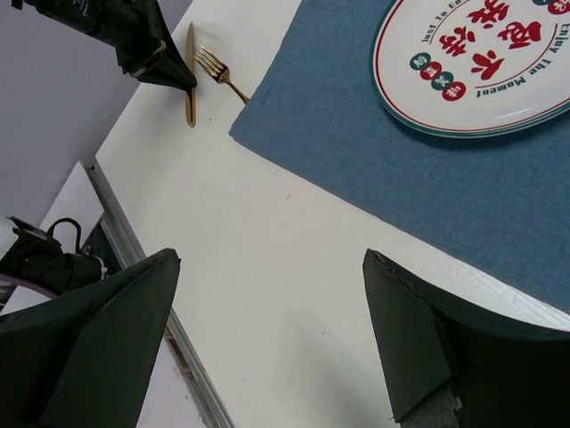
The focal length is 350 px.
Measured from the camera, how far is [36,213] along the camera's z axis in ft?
2.372

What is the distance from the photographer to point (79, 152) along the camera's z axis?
0.704 m

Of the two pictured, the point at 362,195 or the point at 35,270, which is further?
the point at 35,270

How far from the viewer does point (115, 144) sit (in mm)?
647

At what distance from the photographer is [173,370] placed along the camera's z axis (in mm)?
401

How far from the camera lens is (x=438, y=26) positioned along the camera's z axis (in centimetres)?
32.2

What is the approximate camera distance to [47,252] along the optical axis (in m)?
0.437

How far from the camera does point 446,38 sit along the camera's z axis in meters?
0.315

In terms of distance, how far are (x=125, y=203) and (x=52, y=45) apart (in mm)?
298

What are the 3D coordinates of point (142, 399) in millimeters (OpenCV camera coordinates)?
(-47, 59, 114)

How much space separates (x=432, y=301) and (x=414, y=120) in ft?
0.806

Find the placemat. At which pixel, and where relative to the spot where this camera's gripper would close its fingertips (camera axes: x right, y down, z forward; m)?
(374, 152), offset (0.091, -0.079, 0.181)

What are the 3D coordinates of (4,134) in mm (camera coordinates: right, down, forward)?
(-499, -151, 614)

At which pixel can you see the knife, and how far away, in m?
(191, 48), 0.577 m

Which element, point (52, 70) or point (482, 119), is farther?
point (52, 70)

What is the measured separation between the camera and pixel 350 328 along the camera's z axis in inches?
11.87

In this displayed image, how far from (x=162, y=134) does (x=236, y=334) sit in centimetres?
35.3

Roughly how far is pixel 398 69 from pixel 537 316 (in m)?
0.238
